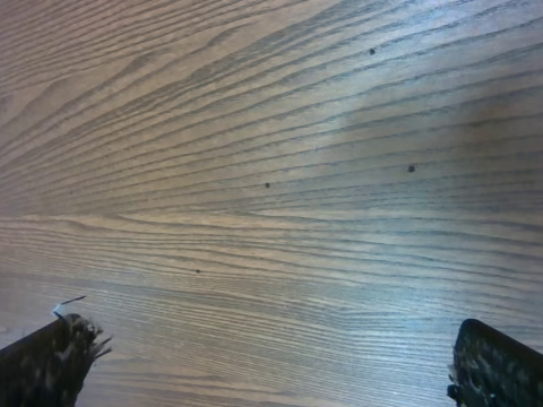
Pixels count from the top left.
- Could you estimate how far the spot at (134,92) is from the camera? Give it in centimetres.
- Close to 27.5 centimetres.
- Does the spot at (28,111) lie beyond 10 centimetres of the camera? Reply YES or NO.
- YES
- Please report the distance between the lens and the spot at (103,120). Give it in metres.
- About 0.298 metres.
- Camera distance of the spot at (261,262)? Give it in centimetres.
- I'd estimate 27.6 centimetres.
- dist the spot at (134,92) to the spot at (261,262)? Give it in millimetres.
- The distance is about 159 millimetres.
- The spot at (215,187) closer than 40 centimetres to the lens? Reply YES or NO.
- YES
